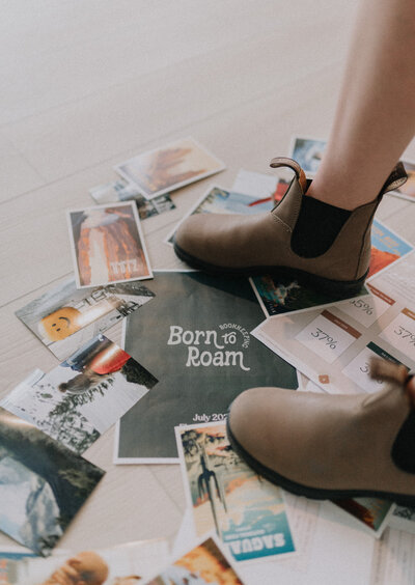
The straight-line distance between the boot pull tab loop near [293, 167] and the dark green booklet near [194, 360] is 268 mm.
From the lens, the boot sole near [278, 272] is about 1058 mm away.
Along the camera's viewing axis, the point at [17, 171] is 1182 mm out.
Measured from the camera, the dark green booklet is 985 mm away.
